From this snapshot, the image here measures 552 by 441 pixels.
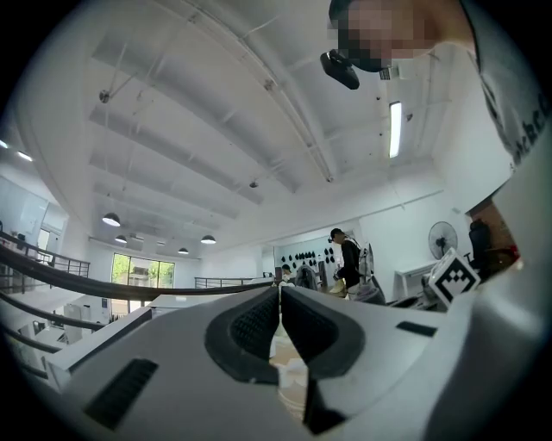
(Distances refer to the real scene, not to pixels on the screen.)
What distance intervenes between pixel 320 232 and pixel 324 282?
2037 millimetres

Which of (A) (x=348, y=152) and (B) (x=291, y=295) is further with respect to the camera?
(A) (x=348, y=152)

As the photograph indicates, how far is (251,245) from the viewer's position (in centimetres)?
465.8

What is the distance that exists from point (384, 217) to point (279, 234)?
9.334 ft

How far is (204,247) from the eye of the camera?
19.180 feet

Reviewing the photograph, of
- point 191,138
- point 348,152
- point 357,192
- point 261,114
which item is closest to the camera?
point 261,114

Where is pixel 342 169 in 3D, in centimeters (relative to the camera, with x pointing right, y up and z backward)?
(174.0, 138.4, -312.6)

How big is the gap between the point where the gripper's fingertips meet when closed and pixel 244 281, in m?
4.96

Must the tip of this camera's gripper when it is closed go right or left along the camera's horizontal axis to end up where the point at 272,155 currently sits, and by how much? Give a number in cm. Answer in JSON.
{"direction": "left", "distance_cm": 14.1}

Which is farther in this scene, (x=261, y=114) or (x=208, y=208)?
(x=208, y=208)

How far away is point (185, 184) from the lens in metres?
3.30

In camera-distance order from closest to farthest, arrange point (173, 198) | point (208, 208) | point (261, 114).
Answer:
point (261, 114)
point (173, 198)
point (208, 208)

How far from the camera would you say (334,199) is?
10.703 ft

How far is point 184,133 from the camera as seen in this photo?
2012 mm

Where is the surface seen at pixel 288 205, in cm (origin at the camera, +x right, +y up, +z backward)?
(33.4, 47.9, -399.9)

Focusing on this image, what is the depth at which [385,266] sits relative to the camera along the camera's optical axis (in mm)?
2309

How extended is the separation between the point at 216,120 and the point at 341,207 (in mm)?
3355

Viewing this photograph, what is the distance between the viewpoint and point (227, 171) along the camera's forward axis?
3242 millimetres

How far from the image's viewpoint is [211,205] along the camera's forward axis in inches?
173.65

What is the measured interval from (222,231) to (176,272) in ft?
9.78

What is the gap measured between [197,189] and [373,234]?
4967 mm

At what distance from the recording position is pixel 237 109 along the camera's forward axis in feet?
5.88

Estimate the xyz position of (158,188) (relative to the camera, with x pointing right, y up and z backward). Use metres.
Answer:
(-3.603, 0.986, -3.033)

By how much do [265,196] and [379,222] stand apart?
11.430 feet

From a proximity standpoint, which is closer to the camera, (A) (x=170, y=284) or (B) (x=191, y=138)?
(B) (x=191, y=138)

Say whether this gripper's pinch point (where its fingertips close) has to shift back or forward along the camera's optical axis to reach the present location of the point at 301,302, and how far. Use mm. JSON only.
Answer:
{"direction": "back", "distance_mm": 32}

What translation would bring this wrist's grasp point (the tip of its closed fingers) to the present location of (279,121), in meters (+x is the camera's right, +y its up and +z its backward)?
(0.015, 1.892, -1.927)
